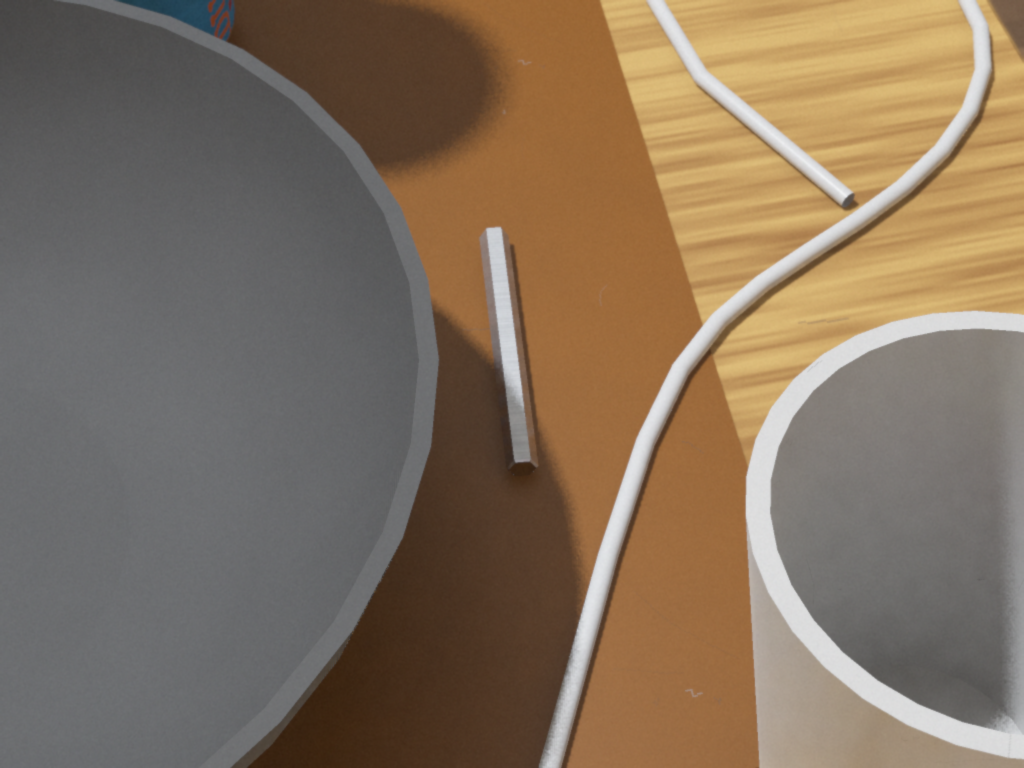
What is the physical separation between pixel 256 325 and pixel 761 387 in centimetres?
9.3

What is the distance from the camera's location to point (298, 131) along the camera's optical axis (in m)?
0.307

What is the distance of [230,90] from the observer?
31.6cm

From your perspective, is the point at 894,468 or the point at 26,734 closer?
the point at 894,468

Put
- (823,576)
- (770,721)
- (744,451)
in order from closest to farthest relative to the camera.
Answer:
(770,721), (823,576), (744,451)

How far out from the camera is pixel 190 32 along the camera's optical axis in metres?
0.316

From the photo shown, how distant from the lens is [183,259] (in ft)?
1.075

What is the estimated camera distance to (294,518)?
0.964ft

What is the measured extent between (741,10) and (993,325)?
0.574ft

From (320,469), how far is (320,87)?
0.116 meters

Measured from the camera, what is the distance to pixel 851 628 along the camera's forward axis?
281mm

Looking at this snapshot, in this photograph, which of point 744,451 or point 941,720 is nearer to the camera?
point 941,720

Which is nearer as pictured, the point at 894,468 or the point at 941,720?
the point at 941,720

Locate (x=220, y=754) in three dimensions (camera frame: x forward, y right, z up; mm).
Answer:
(231, -38, -48)

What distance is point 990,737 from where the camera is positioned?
0.202 m

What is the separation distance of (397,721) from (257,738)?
2.36 inches

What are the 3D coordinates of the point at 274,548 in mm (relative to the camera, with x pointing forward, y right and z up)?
(293, -39, -27)

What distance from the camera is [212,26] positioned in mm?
374

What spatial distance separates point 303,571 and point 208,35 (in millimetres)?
99

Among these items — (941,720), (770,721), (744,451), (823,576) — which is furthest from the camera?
(744,451)

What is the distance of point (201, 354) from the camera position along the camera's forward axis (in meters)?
0.323

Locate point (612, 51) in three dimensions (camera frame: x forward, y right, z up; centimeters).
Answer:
(38.7, 2.2, 7.2)

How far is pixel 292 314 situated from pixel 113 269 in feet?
0.139
